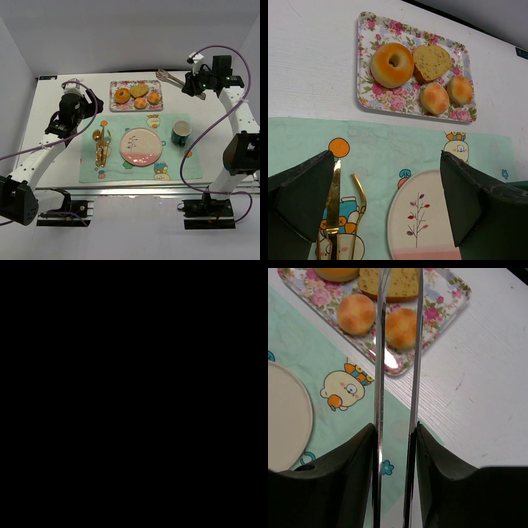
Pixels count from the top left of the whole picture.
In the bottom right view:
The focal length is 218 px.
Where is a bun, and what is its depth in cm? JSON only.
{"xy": [399, 326], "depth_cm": 34.8}
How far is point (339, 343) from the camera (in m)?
0.38
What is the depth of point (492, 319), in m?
0.39
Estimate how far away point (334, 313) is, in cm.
38.8
